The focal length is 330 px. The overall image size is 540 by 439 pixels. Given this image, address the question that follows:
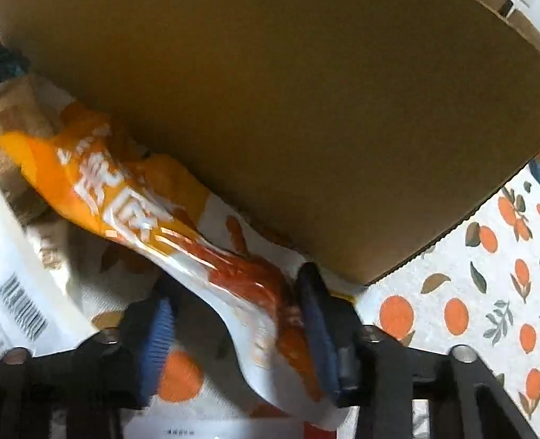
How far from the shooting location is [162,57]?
0.10 m

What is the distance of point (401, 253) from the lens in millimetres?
112

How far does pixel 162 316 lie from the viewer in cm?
9.5

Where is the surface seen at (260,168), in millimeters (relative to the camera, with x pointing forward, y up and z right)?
(119, 19, -3)

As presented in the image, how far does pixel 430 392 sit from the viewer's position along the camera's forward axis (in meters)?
0.07

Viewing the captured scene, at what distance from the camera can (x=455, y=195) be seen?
81 millimetres

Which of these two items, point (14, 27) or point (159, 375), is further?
point (14, 27)

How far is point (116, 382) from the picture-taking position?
0.06m

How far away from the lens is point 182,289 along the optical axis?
12.6 centimetres

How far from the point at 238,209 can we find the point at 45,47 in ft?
0.47

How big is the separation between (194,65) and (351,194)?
2.61 inches

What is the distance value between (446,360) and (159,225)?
0.317ft

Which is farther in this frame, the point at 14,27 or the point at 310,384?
the point at 14,27

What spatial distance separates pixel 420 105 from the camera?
68 mm

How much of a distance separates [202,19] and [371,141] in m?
0.06

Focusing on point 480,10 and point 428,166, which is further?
point 428,166

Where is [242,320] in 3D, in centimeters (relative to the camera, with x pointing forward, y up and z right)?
(10.1, -3.3, -0.8)

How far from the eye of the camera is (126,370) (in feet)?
0.22

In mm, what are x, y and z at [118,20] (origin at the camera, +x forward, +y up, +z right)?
(92, 72, -54)

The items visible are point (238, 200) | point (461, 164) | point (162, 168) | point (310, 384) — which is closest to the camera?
point (461, 164)

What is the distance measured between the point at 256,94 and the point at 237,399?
0.356 ft

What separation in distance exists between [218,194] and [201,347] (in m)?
0.07

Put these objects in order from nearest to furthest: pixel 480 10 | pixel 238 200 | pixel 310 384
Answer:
pixel 480 10 < pixel 310 384 < pixel 238 200
